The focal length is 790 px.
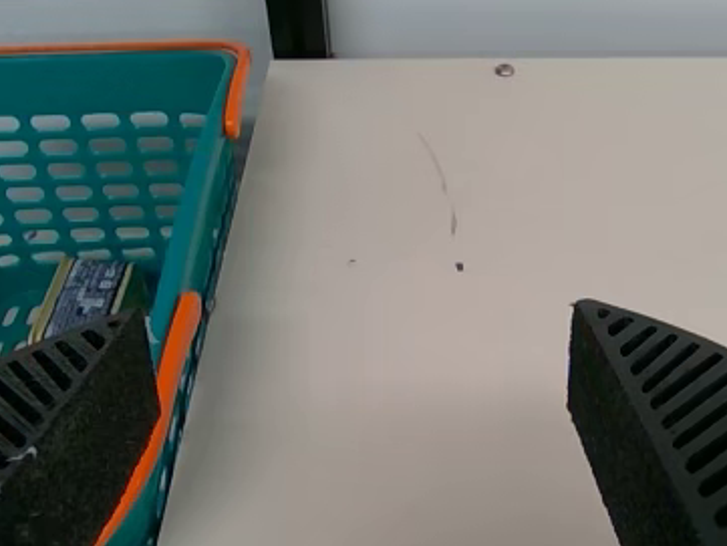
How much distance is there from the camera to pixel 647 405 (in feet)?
0.329

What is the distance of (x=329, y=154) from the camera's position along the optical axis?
19.67 inches

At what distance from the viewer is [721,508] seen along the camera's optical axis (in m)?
0.082

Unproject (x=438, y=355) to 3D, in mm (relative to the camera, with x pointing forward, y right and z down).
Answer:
(381, 37, 41)

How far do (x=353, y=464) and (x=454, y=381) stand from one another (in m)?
0.064

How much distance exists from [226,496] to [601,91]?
372 millimetres

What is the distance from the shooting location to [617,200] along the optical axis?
0.456 m

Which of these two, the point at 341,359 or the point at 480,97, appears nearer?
the point at 341,359

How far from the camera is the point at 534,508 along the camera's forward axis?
32.0 centimetres

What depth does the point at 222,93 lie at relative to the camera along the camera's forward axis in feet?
1.444

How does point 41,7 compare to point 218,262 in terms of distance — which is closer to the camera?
point 218,262

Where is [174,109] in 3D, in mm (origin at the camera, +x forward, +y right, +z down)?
(539, -125, -107)

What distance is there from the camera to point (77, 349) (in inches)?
4.64

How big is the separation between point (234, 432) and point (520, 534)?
13.5 cm

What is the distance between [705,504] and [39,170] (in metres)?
0.568

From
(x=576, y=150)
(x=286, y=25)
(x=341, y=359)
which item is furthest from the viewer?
(x=286, y=25)

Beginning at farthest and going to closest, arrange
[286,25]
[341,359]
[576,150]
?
1. [286,25]
2. [576,150]
3. [341,359]

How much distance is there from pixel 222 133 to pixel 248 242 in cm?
6.1

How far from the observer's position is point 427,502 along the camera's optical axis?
0.325 meters

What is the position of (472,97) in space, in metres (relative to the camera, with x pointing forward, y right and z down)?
(0.538, 0.074, -0.118)

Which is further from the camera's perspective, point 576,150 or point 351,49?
point 351,49

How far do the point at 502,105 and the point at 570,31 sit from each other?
12.8cm

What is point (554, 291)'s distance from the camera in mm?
407
